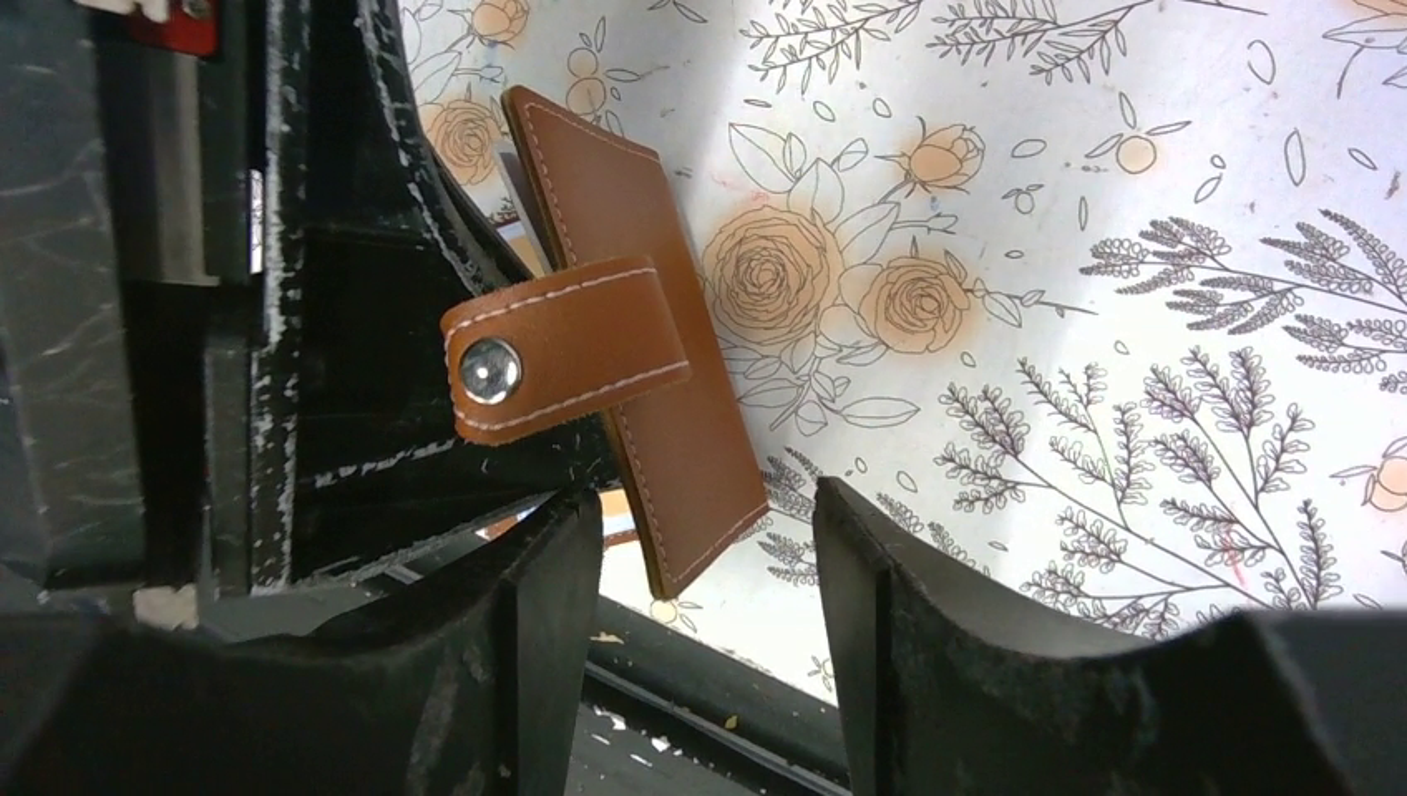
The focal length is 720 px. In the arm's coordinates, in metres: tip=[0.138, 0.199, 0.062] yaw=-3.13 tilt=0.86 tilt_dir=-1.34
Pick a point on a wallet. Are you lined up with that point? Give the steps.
Wallet: pixel (598, 330)
Where the gripper would land if lowered straight down: (737, 475)
Gap right in the image ≈ -0.005 m
Gap up in the image ≈ 0.031 m
Image right, in the arm's axes = (cos(yaw), sin(yaw)) = (cos(-3.13), sin(-3.13)) = (-1.000, -0.012)
Image up, in the arm's axes = (-sin(yaw), cos(yaw)) = (0.012, -1.000)
Move = gap right · image right + gap up · image up = -0.005 · (-1.000, -0.012) + 0.031 · (0.012, -1.000) = (0.005, -0.031) m
Target = tip + move = (0.138, 0.199) + (0.005, -0.031) = (0.143, 0.168) m
Distance to move = √(0.005² + (-0.031)²) = 0.031 m
Lined up (within 0.02 m)? 0.031 ≥ 0.02, so no
